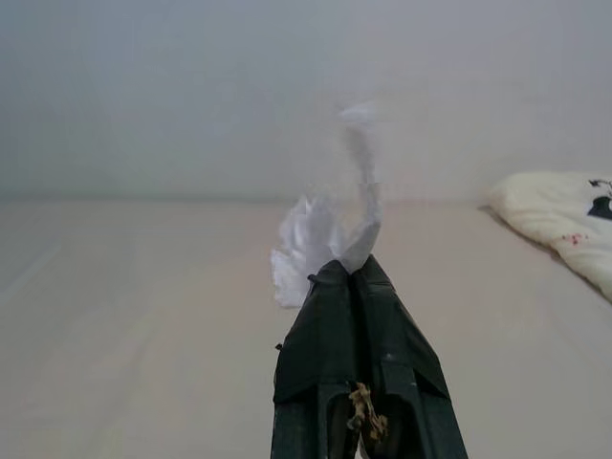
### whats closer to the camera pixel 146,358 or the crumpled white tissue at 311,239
The crumpled white tissue at 311,239.

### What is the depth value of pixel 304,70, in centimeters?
82.0 centimeters.

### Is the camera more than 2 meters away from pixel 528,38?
No.

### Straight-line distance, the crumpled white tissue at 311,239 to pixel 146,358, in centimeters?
41.2 centimeters.

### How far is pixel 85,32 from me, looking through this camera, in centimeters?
80.8 centimeters.

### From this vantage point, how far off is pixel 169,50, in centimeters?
81.2 centimeters.

